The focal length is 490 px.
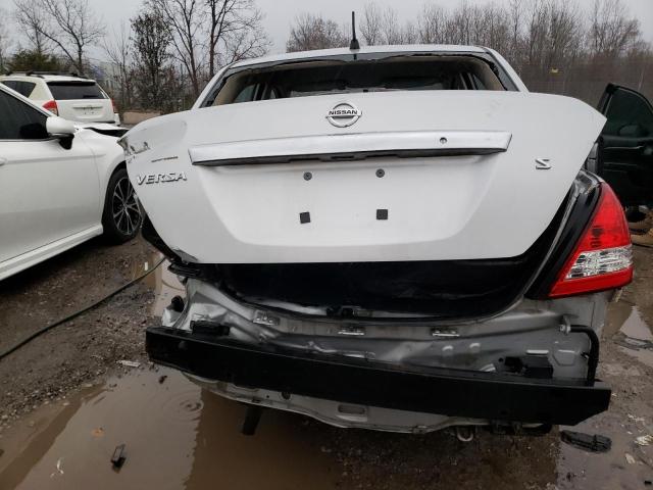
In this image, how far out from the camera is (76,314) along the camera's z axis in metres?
3.49

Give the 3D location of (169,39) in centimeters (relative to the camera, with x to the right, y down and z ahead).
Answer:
(-687, -901, 2139)

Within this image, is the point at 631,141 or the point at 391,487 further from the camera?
the point at 631,141

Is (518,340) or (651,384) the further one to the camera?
(651,384)

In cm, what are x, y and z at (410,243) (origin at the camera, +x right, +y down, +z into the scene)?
(27, 0, 156)

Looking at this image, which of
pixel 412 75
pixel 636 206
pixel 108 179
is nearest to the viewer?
pixel 412 75

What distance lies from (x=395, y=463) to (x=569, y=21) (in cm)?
2924

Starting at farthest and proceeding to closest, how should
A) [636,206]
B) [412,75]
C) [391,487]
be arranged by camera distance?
[636,206]
[412,75]
[391,487]

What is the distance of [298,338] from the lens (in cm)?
179

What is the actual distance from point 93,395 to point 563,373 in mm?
2357

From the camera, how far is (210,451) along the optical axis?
2.29 m

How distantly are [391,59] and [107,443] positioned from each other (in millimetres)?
2526

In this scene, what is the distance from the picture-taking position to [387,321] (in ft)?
5.59

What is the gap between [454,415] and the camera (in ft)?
5.11

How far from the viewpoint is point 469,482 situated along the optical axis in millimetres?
2113

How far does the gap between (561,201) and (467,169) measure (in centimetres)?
30

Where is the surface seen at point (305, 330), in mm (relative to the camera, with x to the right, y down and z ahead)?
(-77, 313, 1793)

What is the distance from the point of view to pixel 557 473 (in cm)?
214

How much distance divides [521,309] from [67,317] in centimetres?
307

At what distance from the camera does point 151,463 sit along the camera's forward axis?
2203 mm

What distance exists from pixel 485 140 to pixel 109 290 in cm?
339

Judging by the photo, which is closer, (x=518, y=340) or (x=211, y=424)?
(x=518, y=340)

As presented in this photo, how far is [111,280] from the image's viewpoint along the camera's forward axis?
4164mm
